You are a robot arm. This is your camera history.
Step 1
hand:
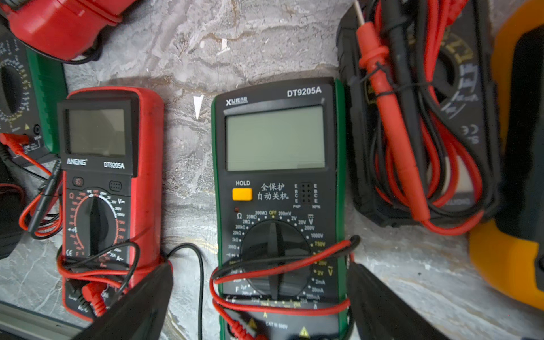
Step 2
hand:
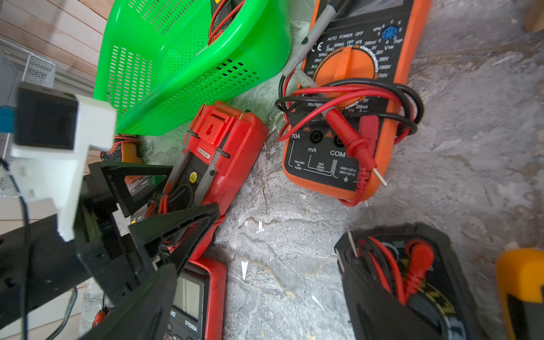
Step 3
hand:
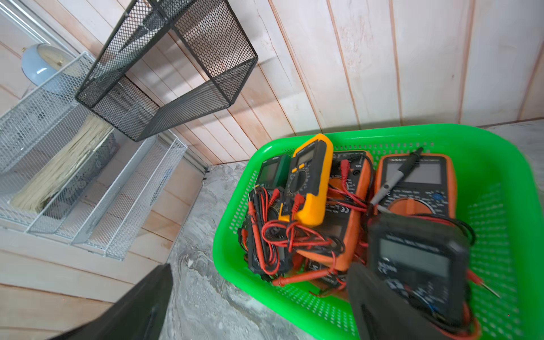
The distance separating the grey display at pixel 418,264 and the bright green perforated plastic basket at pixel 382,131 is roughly 18.7 cm.
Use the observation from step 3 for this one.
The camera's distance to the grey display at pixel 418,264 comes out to 15.8 cm.
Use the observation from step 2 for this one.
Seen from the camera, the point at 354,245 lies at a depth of 12.0 cm.
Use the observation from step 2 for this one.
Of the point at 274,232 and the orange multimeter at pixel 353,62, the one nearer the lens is the orange multimeter at pixel 353,62.
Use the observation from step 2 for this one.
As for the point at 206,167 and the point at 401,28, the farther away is the point at 206,167.
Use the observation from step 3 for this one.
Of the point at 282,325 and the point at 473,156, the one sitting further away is the point at 282,325.
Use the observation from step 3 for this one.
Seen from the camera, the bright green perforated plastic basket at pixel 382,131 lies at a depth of 28.6 cm.
